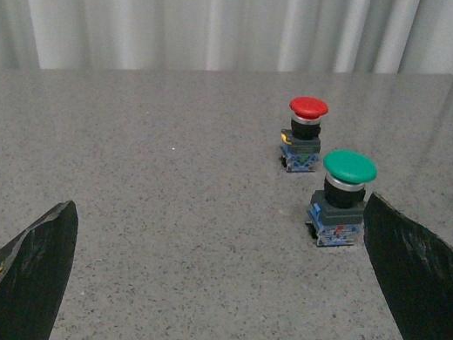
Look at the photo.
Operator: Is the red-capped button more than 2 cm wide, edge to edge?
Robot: yep
